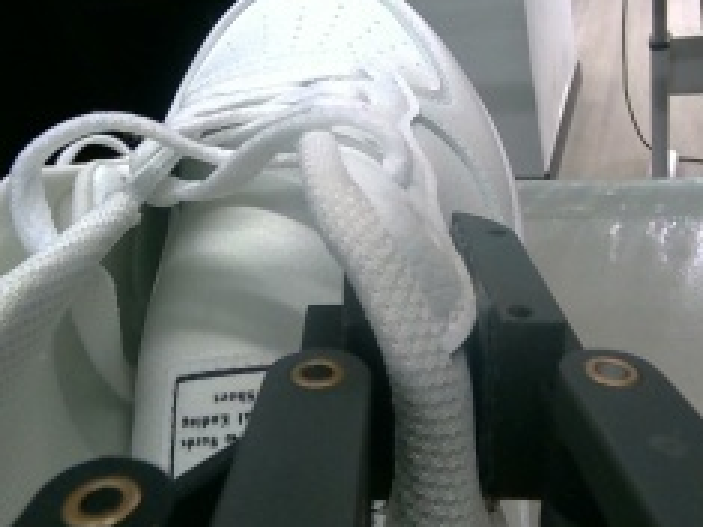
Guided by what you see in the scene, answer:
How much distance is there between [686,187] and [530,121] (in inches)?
55.85

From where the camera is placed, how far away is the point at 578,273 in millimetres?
278

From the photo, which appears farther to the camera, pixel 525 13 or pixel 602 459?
pixel 525 13

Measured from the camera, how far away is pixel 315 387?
7.0 centimetres

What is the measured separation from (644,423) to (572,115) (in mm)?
2177

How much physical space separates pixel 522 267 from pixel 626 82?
2308mm

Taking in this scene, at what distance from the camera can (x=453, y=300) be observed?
0.085 m

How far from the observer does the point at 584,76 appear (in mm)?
2267

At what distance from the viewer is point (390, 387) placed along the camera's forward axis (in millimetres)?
79

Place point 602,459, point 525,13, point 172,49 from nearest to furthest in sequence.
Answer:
1. point 602,459
2. point 172,49
3. point 525,13

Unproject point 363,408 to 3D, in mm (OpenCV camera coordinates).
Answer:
(1, 15, 67)

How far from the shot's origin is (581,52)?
241.4cm

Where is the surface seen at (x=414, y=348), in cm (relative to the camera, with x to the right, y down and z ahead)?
(0.7, 1.0, 7.8)

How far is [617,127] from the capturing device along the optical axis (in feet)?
6.368

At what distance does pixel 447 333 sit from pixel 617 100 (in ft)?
7.317

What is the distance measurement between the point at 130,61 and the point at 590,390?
4.807ft

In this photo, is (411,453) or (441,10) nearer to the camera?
(411,453)

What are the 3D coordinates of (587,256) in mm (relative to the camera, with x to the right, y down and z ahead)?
(104, -3, 285)

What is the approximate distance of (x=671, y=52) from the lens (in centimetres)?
142.8

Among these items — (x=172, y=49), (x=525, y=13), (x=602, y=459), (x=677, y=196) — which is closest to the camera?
(x=602, y=459)

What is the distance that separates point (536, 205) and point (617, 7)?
9.117ft

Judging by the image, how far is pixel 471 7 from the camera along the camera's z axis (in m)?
1.511
